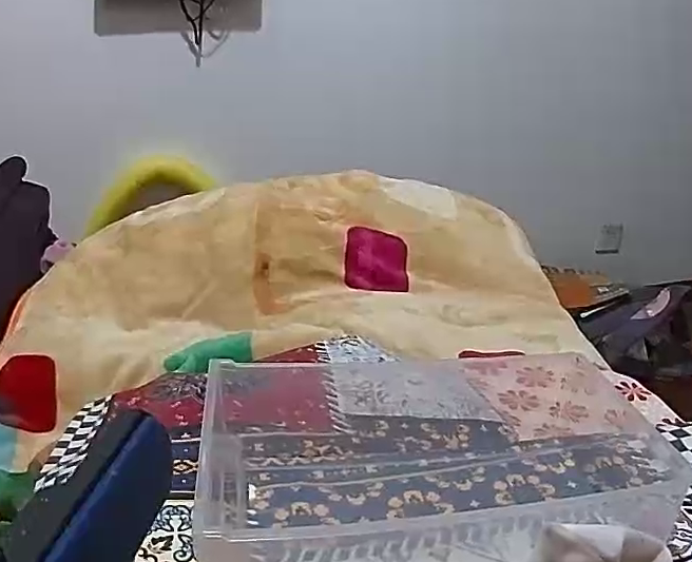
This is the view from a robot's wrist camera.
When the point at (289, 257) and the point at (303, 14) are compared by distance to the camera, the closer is the point at (289, 257).
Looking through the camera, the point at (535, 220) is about 1.80 metres away.
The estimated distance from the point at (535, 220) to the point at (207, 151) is 0.93 metres.
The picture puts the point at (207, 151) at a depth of 1.58 metres.
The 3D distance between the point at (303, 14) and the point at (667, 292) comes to 1.14 metres.
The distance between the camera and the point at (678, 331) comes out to 1.55 metres.
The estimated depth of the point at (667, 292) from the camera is 1.49 metres.
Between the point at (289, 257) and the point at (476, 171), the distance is 1.03 metres.
